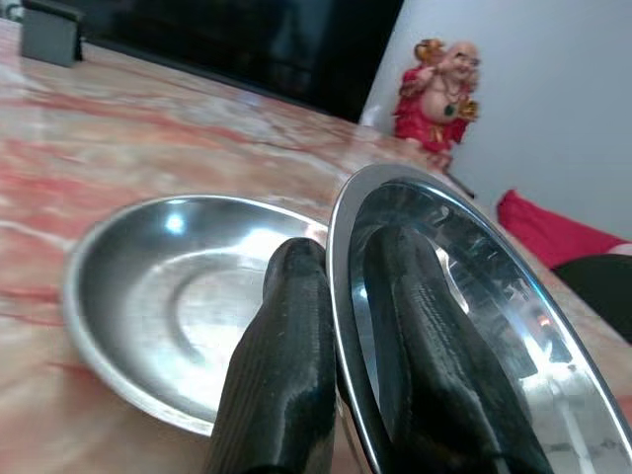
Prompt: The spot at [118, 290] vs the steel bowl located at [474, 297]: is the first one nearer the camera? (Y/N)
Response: N.

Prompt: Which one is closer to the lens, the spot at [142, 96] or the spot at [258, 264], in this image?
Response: The spot at [258, 264].

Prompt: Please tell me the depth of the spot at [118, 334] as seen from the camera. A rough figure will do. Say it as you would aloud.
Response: Eighteen centimetres.

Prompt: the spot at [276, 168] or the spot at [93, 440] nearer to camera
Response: The spot at [93, 440].

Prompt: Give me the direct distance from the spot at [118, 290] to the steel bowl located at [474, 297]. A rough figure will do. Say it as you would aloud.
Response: Eighteen centimetres.

